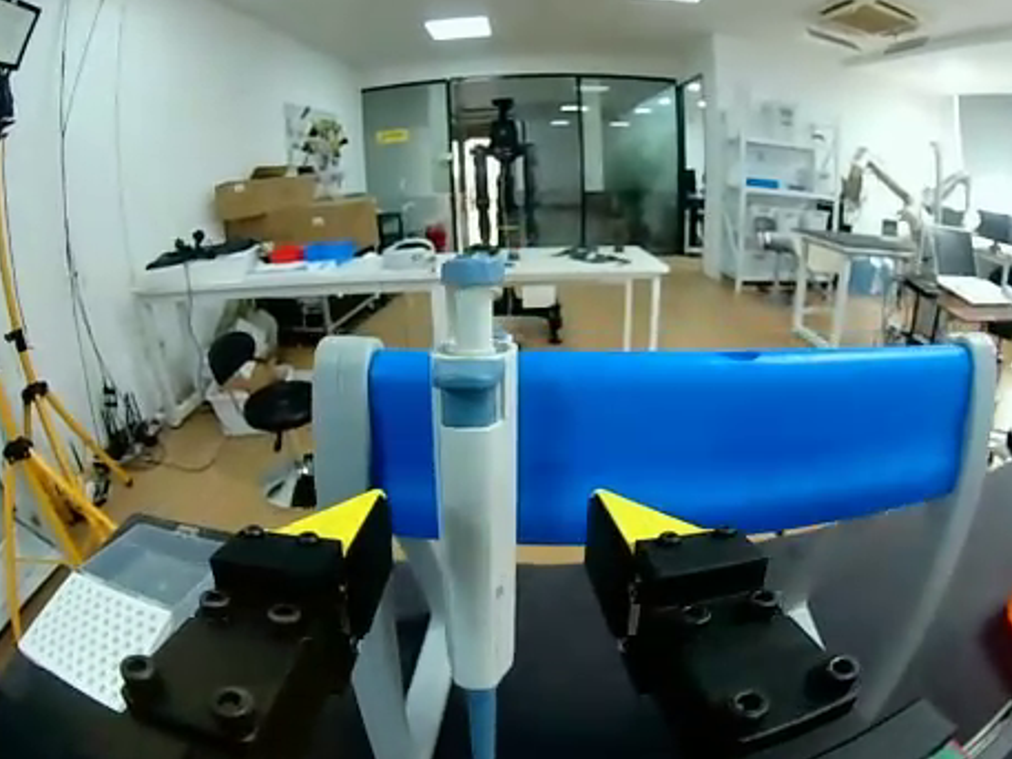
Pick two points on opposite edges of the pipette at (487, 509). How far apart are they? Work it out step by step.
Actual span ≈ 2.2 cm
Edge pixels: (439, 510), (515, 509)
Apparent span = √((515 - 439)² + (510 - 509)²) = 76 px
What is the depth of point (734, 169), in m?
3.942
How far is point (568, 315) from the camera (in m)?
3.528
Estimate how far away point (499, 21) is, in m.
3.855
